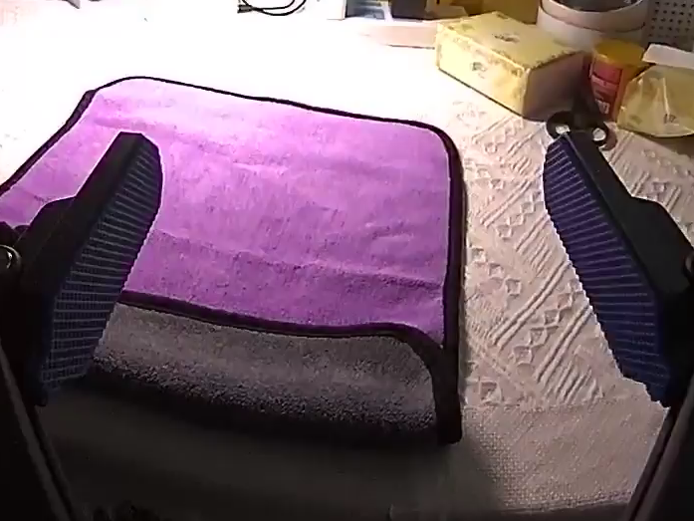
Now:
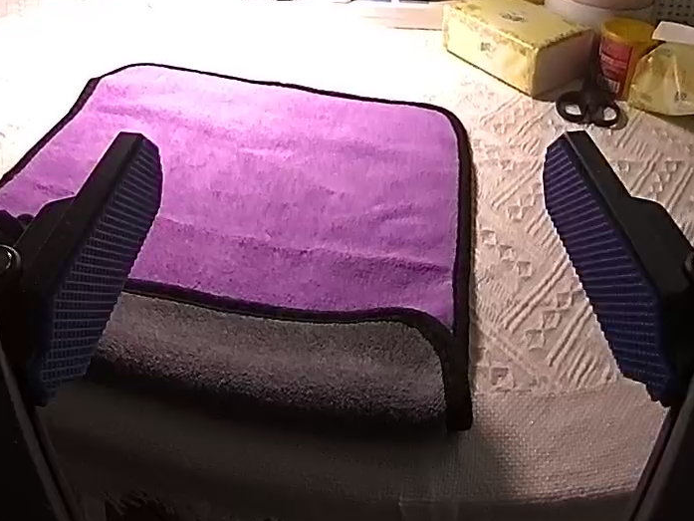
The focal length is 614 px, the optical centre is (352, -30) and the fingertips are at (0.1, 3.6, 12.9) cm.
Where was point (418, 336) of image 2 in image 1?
[410, 351]
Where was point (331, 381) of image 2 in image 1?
[324, 393]
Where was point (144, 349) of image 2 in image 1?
[141, 360]
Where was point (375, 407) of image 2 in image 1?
[368, 420]
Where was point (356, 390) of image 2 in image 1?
[349, 403]
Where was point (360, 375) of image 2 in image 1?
[353, 387]
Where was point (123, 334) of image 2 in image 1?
[120, 345]
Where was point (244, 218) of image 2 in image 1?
[238, 233]
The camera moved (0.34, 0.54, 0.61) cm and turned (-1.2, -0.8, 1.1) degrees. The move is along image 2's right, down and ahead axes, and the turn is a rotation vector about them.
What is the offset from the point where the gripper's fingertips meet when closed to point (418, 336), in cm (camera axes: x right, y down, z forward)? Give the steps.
Same point in image 1: (410, 351)
Lens distortion: too large to triangulate
Depth by eye ~ 25.3 cm
Right of the camera ~ 3.1 cm
Down from the camera ~ 17.4 cm
Offset = (right, down, depth) - fingertips = (3.1, 17.4, 25.3) - (0.1, 3.6, 12.9) = (3.0, 13.8, 12.4) cm
If I closed now, would that point be between the fingertips? no
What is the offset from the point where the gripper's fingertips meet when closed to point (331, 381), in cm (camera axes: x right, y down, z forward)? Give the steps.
Same point in image 1: (324, 393)
Lens distortion: large, but it mostly cancels out here
Without the rotation = (324, 393) rotated by (1.2, 0.8, -1.1) degrees = (341, 374)
Shift in x = 341 - 331 = 10 px
Pixels from centre = 341 - 352 = -11 px
Depth = (focal length * move right - pixels from centre * move ahead) / shift = (614 * 0.34 - (-11) * 0.61) / 10 = (208.76 - (-6.71)) / 10 = 215.47 / 10 = 21.5 cm
Right of the camera ~ -0.9 cm
Down from the camera ~ 17.2 cm
Offset = (right, down, depth) - fingertips = (-0.9, 17.2, 21.5) - (0.1, 3.6, 12.9) = (-1.0, 13.6, 8.6) cm
If I closed now, would that point be between the fingertips? no
